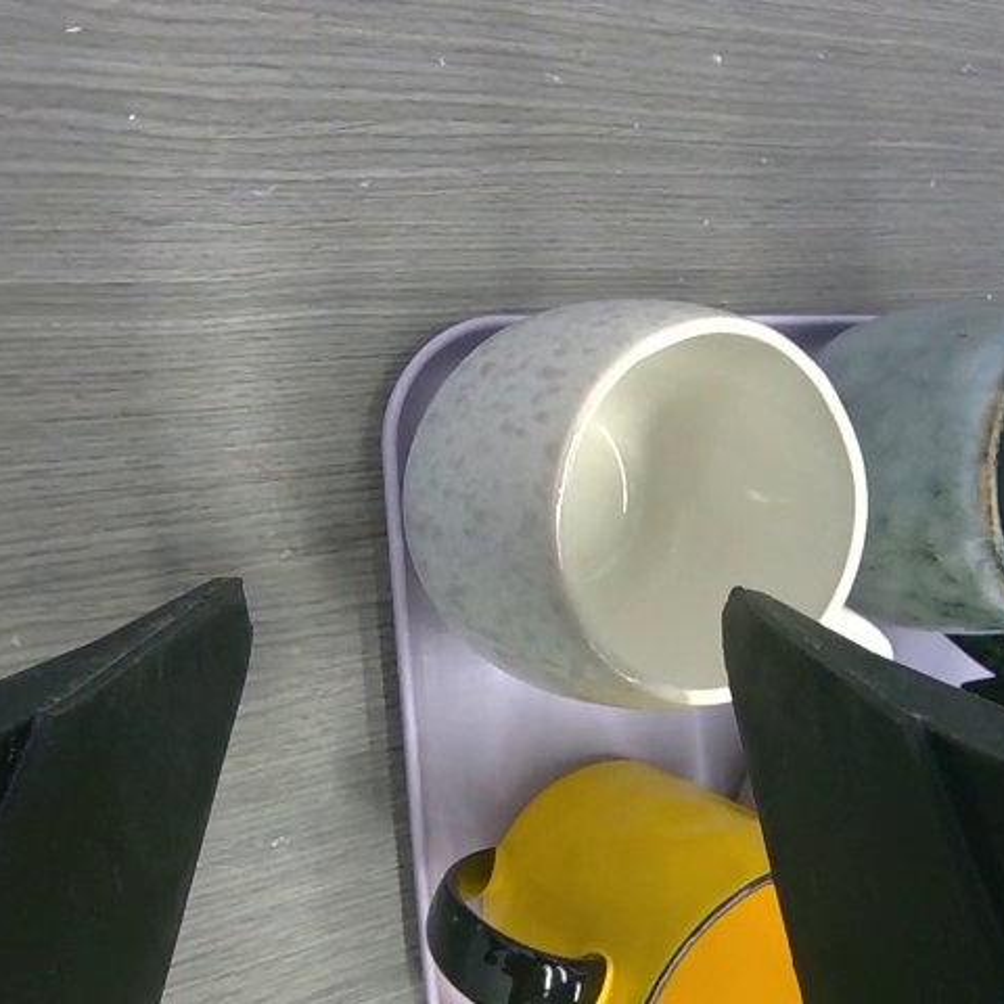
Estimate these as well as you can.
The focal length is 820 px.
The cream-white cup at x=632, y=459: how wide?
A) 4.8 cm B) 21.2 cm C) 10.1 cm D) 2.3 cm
C)
